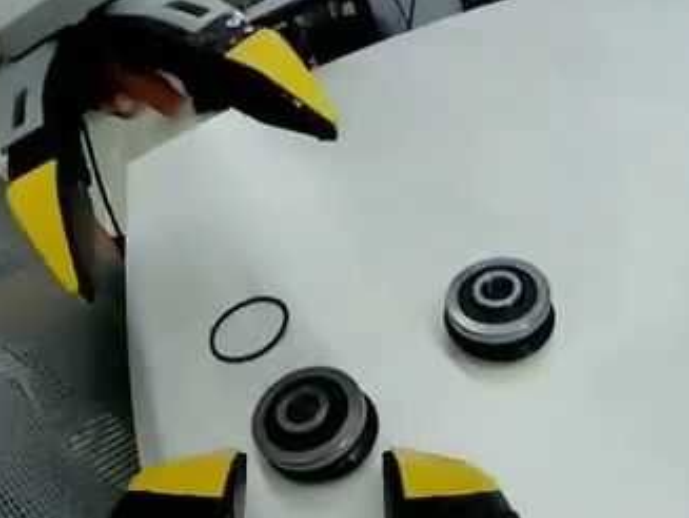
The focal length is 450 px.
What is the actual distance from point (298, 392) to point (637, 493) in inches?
4.80

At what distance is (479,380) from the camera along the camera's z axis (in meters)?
0.16

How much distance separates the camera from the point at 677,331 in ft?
0.45

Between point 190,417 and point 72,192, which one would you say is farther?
point 190,417

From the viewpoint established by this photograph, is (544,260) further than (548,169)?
No

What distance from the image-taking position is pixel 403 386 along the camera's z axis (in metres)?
0.17

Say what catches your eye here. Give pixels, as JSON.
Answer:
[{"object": "loose black ring", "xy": [249, 329]}]

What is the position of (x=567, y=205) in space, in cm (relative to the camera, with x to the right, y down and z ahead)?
(11.9, -2.7, 21.4)

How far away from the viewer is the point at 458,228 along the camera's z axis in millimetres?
228

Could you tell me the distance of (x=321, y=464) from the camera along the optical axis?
0.13m

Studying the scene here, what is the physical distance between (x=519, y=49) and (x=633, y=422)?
434mm

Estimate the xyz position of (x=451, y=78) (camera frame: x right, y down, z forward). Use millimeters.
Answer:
(109, -176, 407)

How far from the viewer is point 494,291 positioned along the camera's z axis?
0.16m

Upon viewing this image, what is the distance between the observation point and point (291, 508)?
0.14m

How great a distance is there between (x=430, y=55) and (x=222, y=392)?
461mm

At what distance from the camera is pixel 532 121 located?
0.29 m

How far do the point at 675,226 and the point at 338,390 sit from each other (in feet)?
0.58
